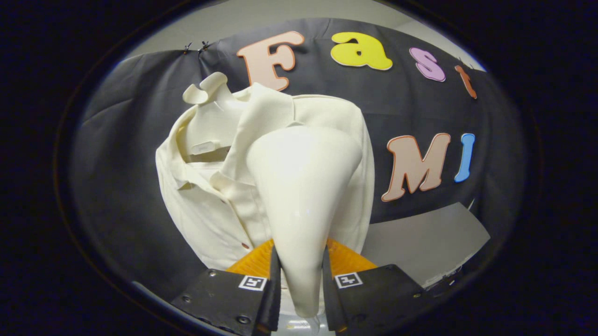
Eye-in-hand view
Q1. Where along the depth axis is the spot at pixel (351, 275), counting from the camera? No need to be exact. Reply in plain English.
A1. The spot at pixel (351, 275) is at a depth of 6cm.

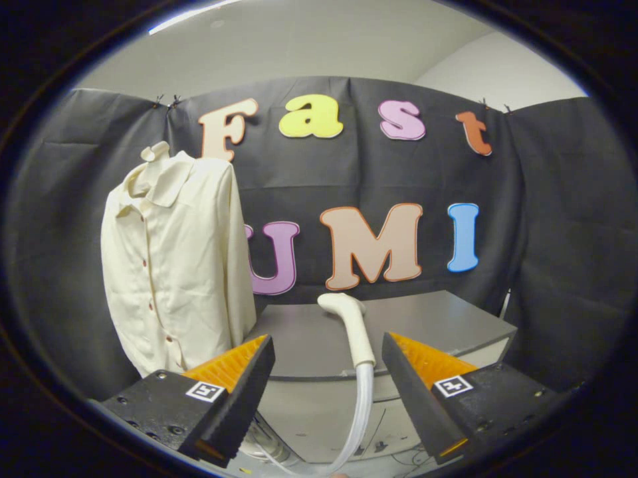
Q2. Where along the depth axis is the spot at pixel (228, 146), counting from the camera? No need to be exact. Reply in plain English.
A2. The spot at pixel (228, 146) is at a depth of 68cm.

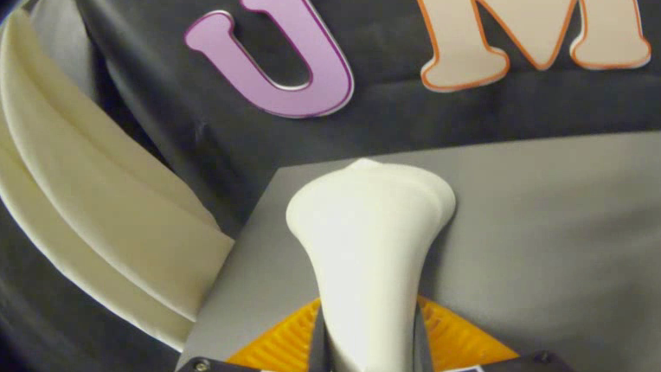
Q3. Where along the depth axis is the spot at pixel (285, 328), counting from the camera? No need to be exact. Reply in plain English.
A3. The spot at pixel (285, 328) is at a depth of 11cm.

